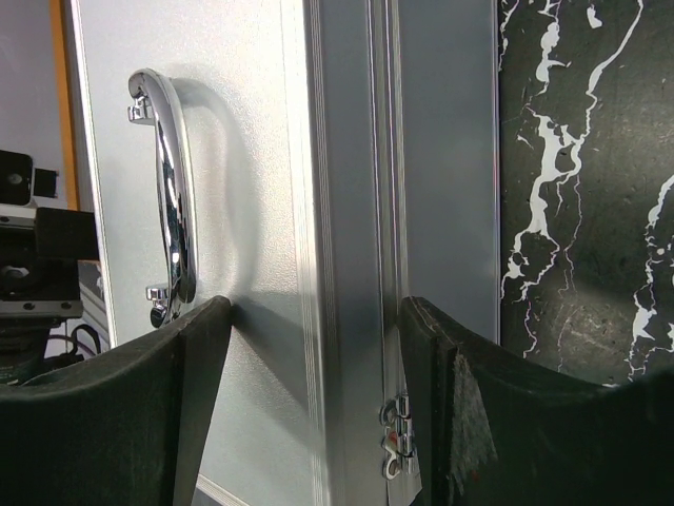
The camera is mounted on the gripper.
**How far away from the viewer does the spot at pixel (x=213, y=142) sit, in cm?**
14.5 centimeters

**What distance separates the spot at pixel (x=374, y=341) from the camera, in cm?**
14.0 centimeters

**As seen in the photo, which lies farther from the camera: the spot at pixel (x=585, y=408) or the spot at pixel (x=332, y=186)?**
the spot at pixel (x=332, y=186)

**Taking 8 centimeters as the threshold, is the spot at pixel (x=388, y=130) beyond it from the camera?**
yes

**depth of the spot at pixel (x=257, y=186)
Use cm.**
13.2 centimeters

